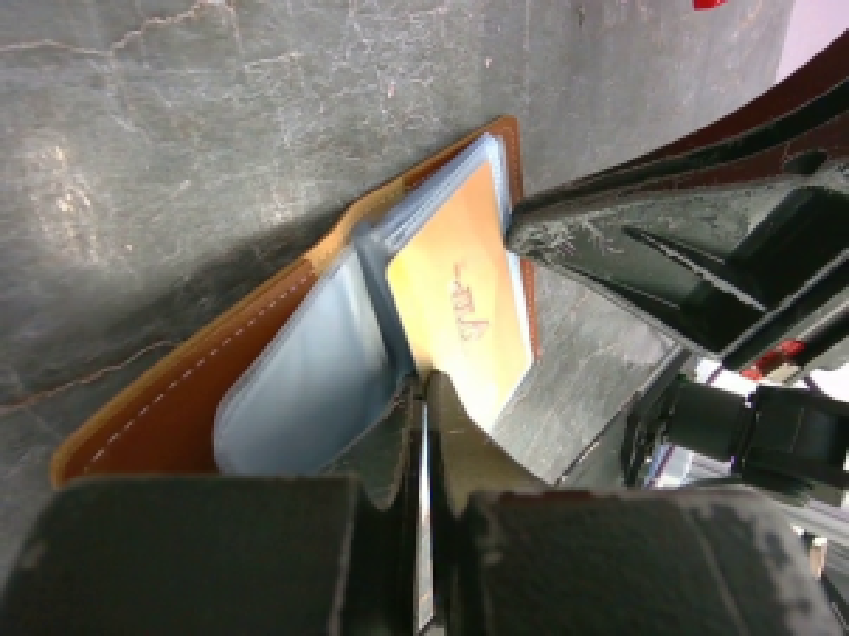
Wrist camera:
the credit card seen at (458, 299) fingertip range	0.027m
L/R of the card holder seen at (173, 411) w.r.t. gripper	left
